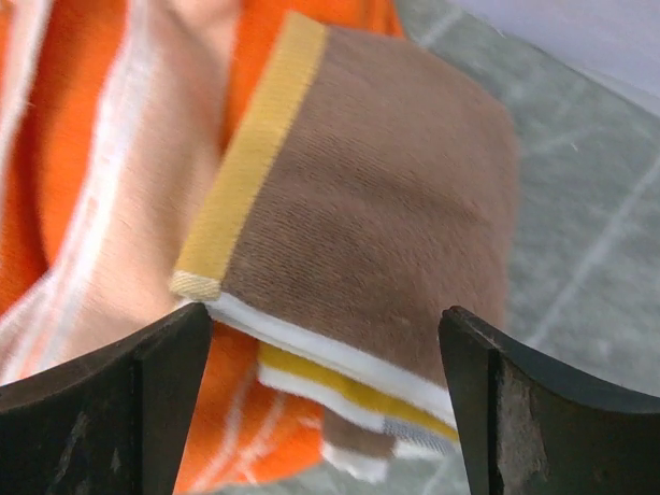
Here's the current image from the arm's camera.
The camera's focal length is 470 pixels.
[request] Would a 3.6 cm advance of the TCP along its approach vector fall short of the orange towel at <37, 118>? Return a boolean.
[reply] true
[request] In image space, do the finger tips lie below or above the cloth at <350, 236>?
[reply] below
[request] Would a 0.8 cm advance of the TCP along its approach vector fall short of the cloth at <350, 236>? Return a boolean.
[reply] true
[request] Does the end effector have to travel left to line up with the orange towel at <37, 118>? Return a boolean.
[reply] true
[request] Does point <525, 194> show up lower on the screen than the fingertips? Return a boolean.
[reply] false
